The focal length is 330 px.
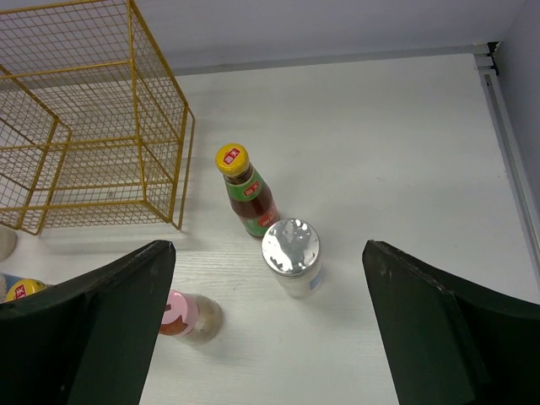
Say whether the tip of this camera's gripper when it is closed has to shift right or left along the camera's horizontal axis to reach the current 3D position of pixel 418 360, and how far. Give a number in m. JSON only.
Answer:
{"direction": "right", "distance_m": 0.044}

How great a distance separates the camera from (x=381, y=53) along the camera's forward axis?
61.0 cm

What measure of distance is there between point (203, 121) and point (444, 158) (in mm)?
399

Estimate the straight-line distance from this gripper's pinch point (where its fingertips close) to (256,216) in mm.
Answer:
263

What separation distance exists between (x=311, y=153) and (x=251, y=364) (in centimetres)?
31.8

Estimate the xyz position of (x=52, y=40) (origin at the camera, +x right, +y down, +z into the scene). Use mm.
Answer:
(-417, -312, 639)

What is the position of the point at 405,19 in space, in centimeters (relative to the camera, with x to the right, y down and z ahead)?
(23.6, -30.9, 56.0)

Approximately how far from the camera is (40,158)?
0.618 m

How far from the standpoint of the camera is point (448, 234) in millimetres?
447

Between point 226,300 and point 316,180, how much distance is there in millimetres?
220

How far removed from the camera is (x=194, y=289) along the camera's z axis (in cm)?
47.0

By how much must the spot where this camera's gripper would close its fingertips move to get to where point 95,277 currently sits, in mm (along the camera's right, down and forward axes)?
(-51, 2, -51)

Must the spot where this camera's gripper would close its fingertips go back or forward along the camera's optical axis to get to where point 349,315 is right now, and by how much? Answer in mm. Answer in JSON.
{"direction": "forward", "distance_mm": 275}

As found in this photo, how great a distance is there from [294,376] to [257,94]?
0.457 m

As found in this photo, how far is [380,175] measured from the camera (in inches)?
19.62

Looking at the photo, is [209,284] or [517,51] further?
[517,51]

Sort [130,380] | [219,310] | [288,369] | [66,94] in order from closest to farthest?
[130,380]
[288,369]
[219,310]
[66,94]

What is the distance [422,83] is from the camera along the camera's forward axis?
55.7 centimetres

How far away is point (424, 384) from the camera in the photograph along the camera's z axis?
0.092 m

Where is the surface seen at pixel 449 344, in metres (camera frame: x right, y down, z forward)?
(0.043, 0.034, 0.078)

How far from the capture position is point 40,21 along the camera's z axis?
0.598 meters

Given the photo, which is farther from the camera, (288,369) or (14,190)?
(14,190)

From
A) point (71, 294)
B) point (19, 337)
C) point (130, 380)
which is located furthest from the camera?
point (130, 380)

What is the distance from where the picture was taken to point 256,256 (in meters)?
0.476

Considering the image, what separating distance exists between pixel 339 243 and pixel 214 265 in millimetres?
181

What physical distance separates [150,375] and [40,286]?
0.665 feet

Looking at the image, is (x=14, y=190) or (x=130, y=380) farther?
(x=14, y=190)
